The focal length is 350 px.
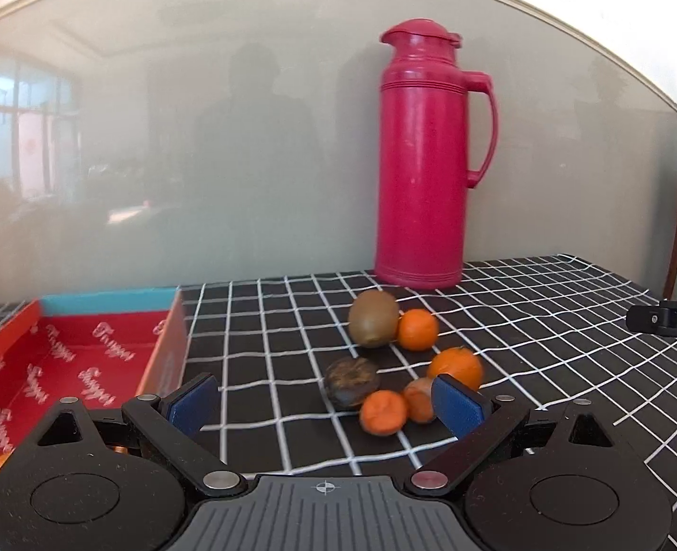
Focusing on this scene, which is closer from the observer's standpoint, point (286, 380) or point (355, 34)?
point (286, 380)

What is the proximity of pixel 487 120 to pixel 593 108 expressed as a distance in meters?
0.365

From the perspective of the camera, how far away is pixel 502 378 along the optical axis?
0.270 m

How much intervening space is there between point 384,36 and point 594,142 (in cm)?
58.0

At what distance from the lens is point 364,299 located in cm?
32.7

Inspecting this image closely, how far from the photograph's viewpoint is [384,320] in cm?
31.1

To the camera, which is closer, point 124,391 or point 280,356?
point 124,391

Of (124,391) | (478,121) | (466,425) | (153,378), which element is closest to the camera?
(466,425)

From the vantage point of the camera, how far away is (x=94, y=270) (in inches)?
18.17

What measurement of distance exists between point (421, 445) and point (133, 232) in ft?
1.570

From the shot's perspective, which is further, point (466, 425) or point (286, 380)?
point (286, 380)

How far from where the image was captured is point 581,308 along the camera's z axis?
0.407 meters

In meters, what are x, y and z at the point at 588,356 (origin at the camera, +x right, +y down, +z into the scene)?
(0.260, 0.080, 0.294)

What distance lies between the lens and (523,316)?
1.271ft

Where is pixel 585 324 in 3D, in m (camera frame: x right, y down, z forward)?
(0.307, 0.057, 0.360)

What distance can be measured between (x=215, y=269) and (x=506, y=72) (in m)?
0.631

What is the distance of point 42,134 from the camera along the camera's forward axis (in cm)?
37.5

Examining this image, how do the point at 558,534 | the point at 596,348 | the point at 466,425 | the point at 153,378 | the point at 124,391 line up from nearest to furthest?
1. the point at 558,534
2. the point at 466,425
3. the point at 153,378
4. the point at 124,391
5. the point at 596,348

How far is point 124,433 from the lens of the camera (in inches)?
3.05

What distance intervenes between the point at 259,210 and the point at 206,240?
9.1 cm

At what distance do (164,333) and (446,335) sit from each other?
0.265 meters

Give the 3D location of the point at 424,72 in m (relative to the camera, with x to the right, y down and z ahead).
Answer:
(0.113, -0.262, 0.397)

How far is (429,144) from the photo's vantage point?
427 mm
